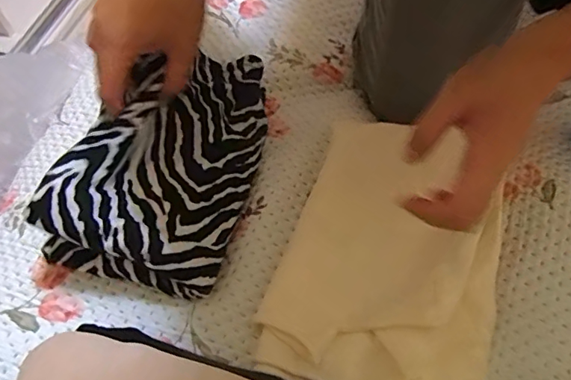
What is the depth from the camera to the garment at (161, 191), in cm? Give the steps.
Opposite edges: (158, 52), (160, 291)
Real size parallel to the image plane: about 22.5 cm
Size in the image = sqrt((160 - 158)^2 + (291 - 52)^2) = 239 px
Focal length: about 490 px
Depth = focal length * real size / size in the image = 490 * 22.5 / 239 = 46.1 cm
